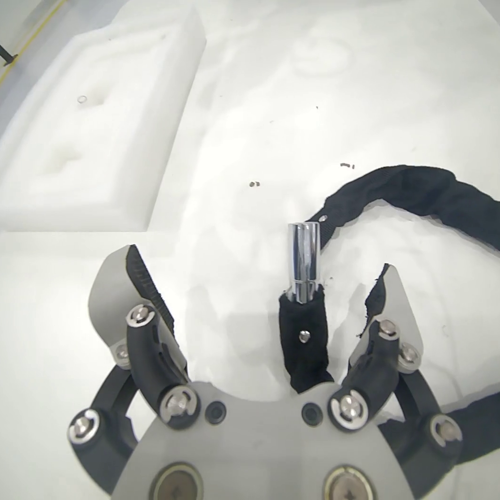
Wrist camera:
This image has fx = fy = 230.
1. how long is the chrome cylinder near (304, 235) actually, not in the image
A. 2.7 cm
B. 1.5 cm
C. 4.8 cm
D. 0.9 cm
C.
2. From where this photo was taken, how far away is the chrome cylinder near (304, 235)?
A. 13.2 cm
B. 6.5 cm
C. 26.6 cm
A.
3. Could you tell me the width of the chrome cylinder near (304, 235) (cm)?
1.7 cm
